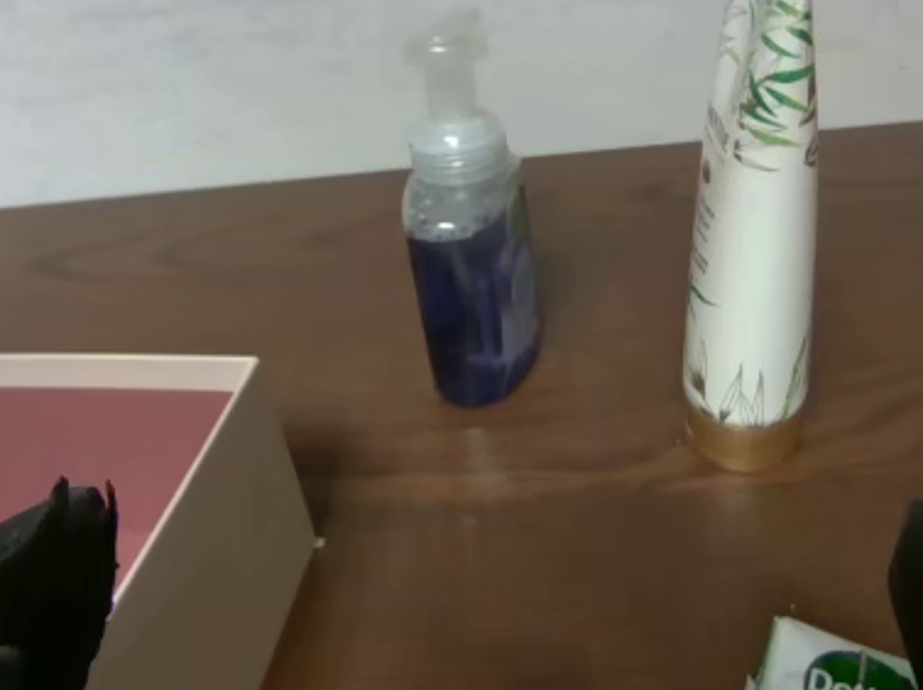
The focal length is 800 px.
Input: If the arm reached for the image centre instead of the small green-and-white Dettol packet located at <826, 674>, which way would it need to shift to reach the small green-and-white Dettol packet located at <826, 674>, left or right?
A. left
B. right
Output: B
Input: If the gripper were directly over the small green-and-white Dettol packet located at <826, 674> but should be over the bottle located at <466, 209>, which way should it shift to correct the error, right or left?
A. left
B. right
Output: A
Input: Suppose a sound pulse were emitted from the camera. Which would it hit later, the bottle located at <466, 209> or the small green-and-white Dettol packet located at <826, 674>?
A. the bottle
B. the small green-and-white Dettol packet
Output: A
